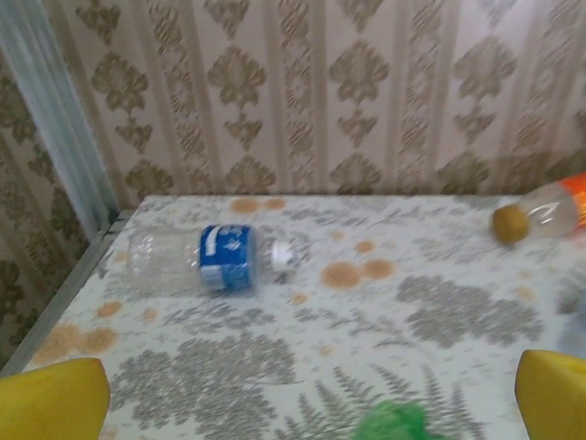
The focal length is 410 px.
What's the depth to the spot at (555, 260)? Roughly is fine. 42 centimeters
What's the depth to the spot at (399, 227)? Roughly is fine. 48 centimeters
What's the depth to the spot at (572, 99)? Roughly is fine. 47 centimeters
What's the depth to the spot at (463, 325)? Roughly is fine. 36 centimeters
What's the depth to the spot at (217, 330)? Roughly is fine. 38 centimeters
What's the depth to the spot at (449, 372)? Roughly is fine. 32 centimeters
